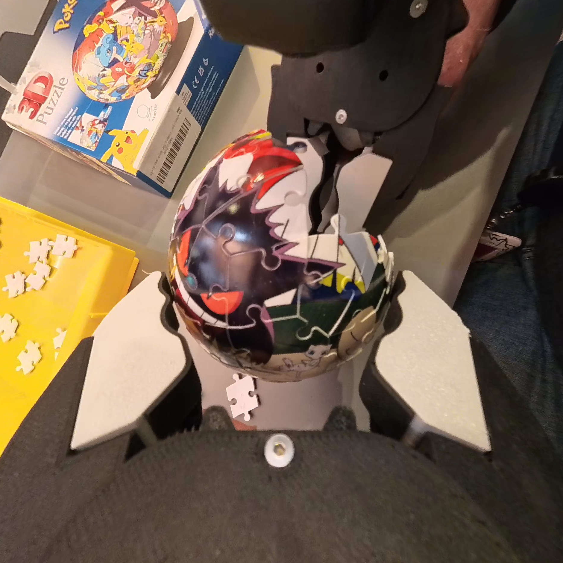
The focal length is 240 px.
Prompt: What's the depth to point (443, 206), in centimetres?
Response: Around 19.8 cm.

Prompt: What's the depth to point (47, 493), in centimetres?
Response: Around 4.6 cm.

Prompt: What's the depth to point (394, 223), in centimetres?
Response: Around 20.5 cm.

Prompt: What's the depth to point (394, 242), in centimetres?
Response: Around 20.3 cm.

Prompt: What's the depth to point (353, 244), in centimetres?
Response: Around 8.6 cm.

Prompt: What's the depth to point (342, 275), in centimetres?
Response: Around 8.5 cm.

